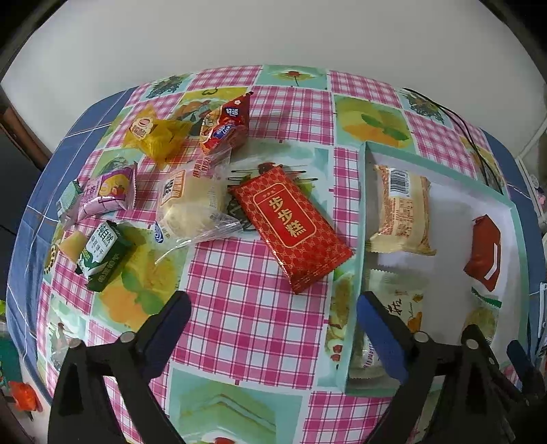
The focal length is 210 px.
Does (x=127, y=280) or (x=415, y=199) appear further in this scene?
(x=127, y=280)

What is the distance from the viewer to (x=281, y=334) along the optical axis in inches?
6.21

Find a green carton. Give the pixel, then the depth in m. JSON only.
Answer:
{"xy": [102, 253], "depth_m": 0.162}

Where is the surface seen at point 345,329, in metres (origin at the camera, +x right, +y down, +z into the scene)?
(0.061, 0.080, 0.156)

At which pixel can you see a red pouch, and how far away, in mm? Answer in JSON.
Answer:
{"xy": [225, 126], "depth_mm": 176}

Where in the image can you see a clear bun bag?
(191, 208)

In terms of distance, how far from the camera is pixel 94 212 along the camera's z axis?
190mm

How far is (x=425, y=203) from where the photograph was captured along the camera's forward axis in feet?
0.487

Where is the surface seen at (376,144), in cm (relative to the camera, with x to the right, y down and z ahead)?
(11.0, -9.5, 18.9)

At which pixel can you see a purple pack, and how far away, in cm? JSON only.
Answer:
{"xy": [106, 195], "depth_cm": 17.9}

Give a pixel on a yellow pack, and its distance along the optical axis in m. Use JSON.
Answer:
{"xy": [157, 137], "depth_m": 0.197}

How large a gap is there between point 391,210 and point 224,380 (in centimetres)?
20.0

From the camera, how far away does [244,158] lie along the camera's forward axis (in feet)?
0.734

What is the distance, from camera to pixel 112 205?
18.8cm

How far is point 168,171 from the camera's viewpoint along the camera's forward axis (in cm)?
22.5

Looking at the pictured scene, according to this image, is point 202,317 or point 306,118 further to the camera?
point 306,118

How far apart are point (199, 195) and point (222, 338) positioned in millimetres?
118

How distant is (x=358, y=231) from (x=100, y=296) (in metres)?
0.281

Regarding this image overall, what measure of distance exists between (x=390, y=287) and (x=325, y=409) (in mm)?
120

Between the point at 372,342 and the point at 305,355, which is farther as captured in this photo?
the point at 305,355

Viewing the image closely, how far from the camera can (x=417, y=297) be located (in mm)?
144

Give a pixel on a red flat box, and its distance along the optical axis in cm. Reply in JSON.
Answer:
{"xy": [290, 225], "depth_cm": 17.9}

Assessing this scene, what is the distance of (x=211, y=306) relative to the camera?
0.168 meters
